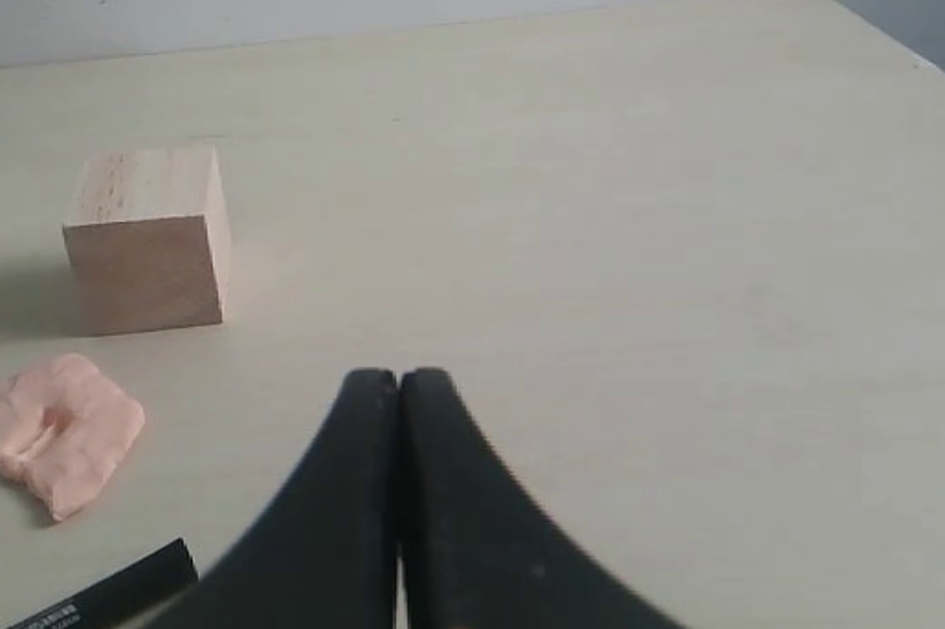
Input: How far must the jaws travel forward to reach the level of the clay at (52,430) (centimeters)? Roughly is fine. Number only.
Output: 20
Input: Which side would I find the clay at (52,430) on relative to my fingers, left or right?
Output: left
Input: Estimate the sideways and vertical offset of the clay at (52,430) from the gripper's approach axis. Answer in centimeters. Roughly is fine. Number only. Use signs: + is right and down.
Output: (-13, 14)
